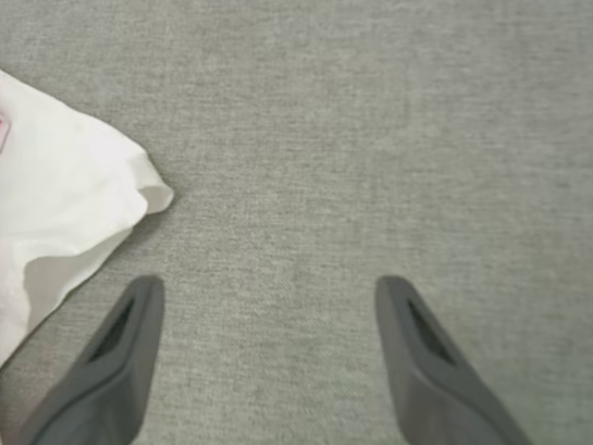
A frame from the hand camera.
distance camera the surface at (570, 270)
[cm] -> 15.5 cm
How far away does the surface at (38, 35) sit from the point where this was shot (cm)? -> 22.1 cm
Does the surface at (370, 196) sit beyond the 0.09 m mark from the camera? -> yes
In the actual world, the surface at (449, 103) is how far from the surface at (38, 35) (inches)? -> 6.7 in
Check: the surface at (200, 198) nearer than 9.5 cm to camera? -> no
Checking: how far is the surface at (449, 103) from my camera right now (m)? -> 0.179 m
